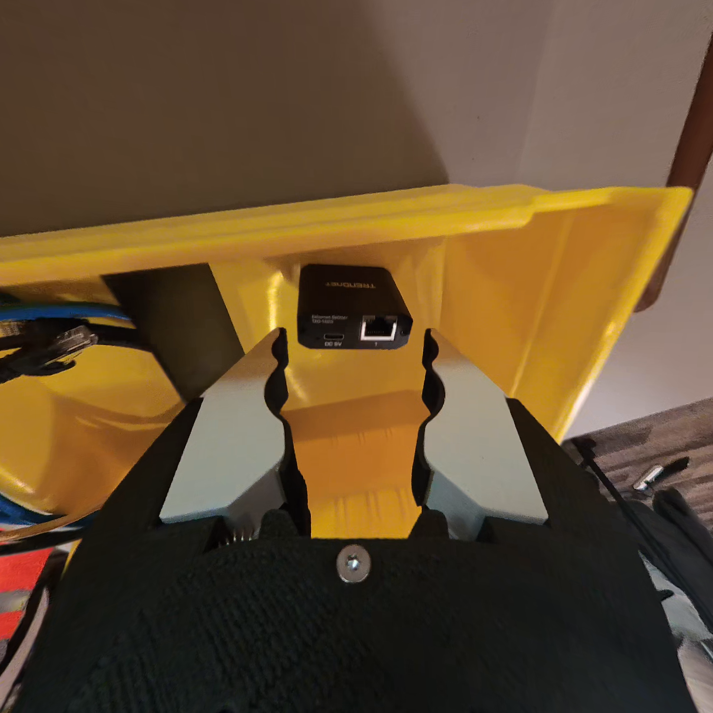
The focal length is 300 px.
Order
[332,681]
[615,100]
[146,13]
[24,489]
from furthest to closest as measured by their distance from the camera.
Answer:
[24,489]
[615,100]
[146,13]
[332,681]

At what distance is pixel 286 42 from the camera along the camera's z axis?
11.5cm

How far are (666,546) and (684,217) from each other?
1607 mm

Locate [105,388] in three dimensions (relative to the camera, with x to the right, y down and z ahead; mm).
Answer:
(-167, 22, 199)

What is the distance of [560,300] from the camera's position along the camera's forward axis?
3.98 inches

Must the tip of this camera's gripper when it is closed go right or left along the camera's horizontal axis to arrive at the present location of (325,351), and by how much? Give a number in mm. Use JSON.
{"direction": "left", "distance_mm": 21}

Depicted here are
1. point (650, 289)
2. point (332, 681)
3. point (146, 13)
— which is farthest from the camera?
point (650, 289)

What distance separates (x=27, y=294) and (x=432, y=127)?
0.721 ft

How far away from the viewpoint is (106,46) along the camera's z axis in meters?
0.109

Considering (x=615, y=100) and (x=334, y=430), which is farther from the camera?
(x=334, y=430)

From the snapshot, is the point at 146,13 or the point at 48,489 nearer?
the point at 146,13

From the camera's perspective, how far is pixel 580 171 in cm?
15.6

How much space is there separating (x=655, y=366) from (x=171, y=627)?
0.365 metres

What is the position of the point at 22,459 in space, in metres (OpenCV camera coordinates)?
(-0.197, 0.061, 0.176)

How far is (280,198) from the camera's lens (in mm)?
147

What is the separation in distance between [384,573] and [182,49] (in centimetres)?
17.8

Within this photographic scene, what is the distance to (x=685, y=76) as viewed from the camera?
0.448ft

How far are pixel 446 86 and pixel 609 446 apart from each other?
224.4 centimetres

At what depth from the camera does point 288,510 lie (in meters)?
0.202

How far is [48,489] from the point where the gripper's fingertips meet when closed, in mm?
221

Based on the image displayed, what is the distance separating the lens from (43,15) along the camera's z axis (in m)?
0.103

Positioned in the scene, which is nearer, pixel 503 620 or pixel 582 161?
pixel 503 620

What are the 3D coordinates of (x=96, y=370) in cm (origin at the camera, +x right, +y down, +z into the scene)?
(-16.4, 0.9, 18.9)

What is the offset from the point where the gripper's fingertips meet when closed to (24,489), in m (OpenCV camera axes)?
(-0.197, 0.092, 0.024)

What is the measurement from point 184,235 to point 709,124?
248mm

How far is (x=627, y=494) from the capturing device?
2.170m

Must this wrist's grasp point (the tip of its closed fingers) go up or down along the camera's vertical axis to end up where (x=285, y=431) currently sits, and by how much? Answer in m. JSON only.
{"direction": "down", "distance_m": 0.033}
